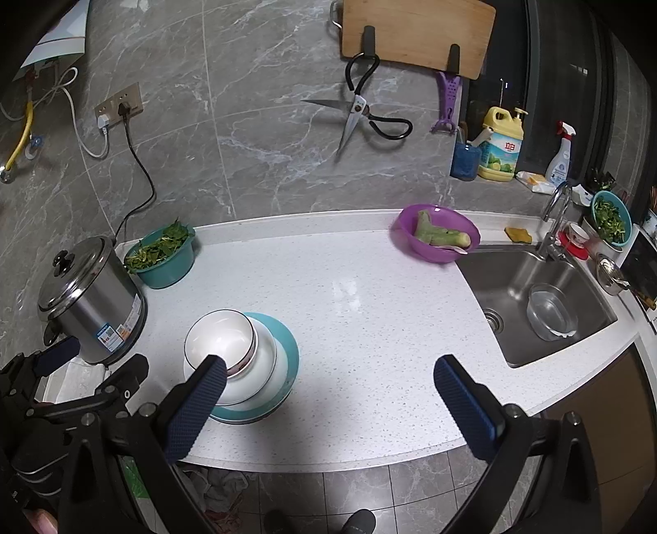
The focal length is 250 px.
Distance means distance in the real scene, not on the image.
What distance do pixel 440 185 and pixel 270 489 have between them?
129.6 centimetres

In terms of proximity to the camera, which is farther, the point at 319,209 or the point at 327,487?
the point at 327,487

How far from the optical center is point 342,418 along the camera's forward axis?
1.107 feet

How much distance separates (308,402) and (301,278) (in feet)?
0.909

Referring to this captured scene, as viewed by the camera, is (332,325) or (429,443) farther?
(332,325)

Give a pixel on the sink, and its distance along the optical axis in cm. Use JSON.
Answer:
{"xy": [529, 296], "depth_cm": 66.9}

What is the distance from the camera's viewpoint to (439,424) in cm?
31.6

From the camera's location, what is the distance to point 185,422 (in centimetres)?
7.0

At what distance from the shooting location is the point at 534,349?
590 millimetres

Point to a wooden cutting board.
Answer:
[415,32]

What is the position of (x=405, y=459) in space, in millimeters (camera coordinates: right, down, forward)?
(111, 255, 282)

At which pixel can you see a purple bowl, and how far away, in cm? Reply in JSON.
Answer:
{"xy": [435, 234], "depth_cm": 57.4}

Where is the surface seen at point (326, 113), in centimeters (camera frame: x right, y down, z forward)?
(-0.5, -36.5, 45.0)

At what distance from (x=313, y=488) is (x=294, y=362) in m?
0.854

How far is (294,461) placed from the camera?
0.946 feet

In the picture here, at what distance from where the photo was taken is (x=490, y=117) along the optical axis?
1.521ft

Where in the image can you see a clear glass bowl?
[550,311]

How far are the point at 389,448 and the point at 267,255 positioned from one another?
505 mm

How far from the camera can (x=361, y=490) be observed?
0.782m

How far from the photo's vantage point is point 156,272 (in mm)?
493

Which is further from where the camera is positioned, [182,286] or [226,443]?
[182,286]
